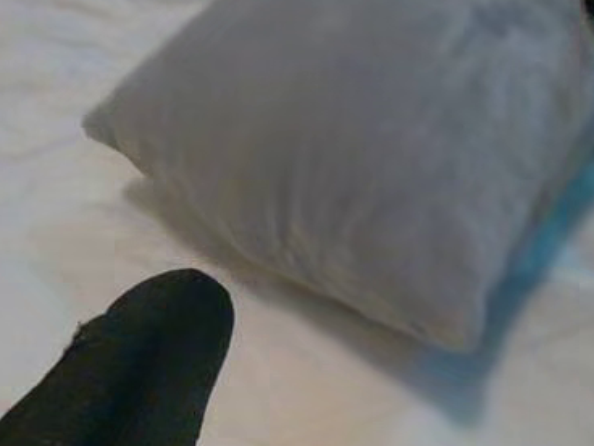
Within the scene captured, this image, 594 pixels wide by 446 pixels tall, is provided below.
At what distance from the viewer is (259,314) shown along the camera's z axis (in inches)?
13.96

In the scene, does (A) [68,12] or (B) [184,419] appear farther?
(A) [68,12]

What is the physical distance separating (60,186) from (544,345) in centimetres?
33.5

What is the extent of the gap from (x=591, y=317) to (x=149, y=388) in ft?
0.972

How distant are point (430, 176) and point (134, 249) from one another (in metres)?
0.217

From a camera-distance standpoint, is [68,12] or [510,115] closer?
[510,115]

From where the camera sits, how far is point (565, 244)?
35.3 centimetres

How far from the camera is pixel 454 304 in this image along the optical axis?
0.247 m

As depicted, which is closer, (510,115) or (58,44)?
(510,115)

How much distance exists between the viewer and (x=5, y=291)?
0.404 m

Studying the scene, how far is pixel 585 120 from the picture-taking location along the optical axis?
29.5cm

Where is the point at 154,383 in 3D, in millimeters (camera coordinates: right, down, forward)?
(-16, 18, 74)

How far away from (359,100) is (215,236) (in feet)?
0.540

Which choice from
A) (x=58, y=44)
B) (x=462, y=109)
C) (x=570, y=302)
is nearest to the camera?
(x=462, y=109)

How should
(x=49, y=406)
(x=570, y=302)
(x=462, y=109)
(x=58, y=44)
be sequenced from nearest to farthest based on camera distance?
1. (x=49, y=406)
2. (x=462, y=109)
3. (x=570, y=302)
4. (x=58, y=44)

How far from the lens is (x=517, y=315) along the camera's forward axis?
1.067 ft

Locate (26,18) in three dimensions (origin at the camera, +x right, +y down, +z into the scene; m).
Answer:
(-0.261, -0.198, 0.685)

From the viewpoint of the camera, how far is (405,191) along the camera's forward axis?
0.847ft

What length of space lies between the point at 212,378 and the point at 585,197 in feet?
1.102

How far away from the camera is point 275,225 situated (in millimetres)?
296

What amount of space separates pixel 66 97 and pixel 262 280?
0.282 m

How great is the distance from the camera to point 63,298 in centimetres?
39.1

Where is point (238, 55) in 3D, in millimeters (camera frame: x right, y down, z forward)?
(-27, -78, 317)
